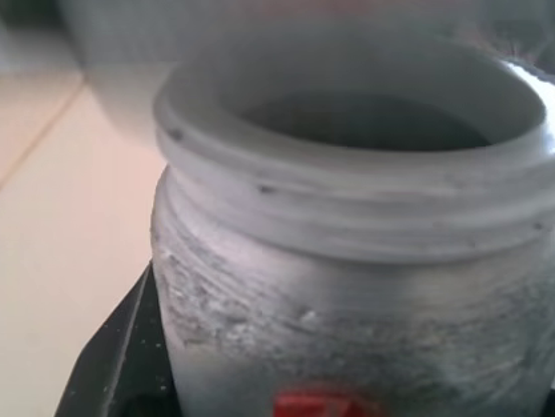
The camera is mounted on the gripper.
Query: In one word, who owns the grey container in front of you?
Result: Unknown
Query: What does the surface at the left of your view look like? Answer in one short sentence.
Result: It is a pale, cream-coloured surface with a thin line across it.
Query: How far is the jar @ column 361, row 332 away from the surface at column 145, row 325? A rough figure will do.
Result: roughly 3 cm
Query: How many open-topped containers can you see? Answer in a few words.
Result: Just one.
